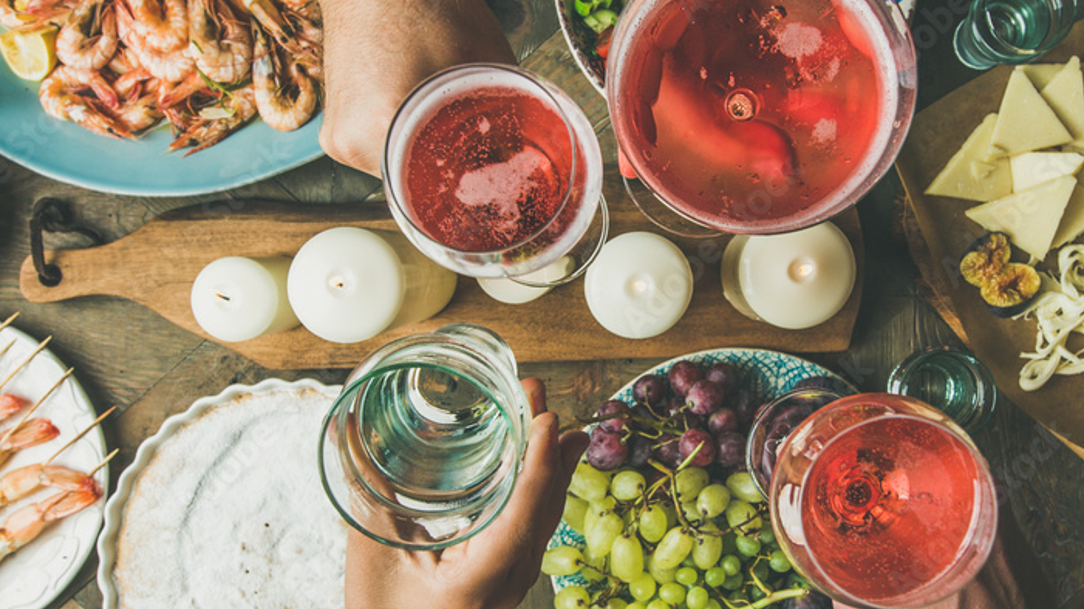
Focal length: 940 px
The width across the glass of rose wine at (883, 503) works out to 3.6 in.
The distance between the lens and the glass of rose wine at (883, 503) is 16.1 in.
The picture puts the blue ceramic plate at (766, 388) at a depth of 21.2 in.
